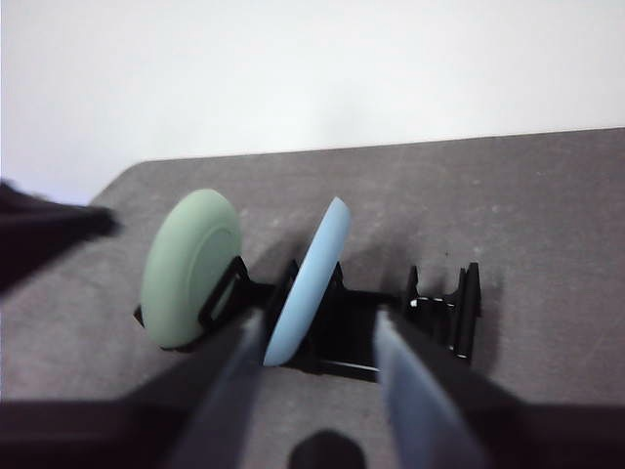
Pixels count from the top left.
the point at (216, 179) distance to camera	92.1 cm.
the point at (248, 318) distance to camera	11.8 cm.
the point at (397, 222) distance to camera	66.6 cm.
